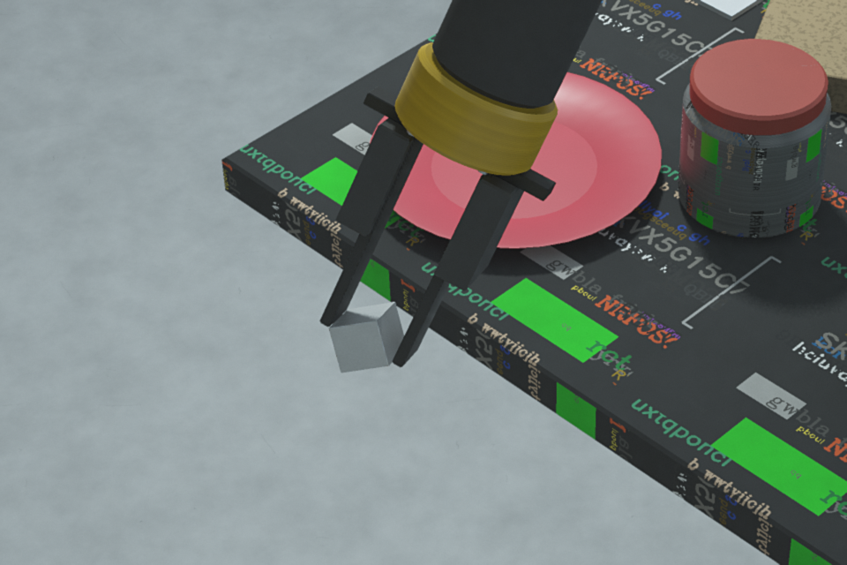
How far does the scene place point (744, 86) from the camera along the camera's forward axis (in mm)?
1305

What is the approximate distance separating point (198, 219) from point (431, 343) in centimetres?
36.1

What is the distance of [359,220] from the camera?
0.940 metres

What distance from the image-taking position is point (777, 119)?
128.2 cm

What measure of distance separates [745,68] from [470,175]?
0.192m

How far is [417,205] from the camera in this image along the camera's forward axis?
1362mm

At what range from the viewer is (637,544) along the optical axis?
2.197 m

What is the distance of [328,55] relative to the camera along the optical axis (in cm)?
285.3

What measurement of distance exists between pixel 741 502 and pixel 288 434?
119.2 centimetres

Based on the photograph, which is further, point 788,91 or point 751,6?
point 751,6

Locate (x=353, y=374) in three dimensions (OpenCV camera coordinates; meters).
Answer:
(-0.077, 0.102, 2.397)

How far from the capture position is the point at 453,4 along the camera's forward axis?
900 mm

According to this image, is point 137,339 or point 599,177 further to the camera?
point 137,339

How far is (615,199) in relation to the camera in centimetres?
135.9

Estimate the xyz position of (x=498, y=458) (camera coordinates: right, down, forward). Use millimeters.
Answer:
(79, 186, 2293)

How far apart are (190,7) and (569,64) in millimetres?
2097
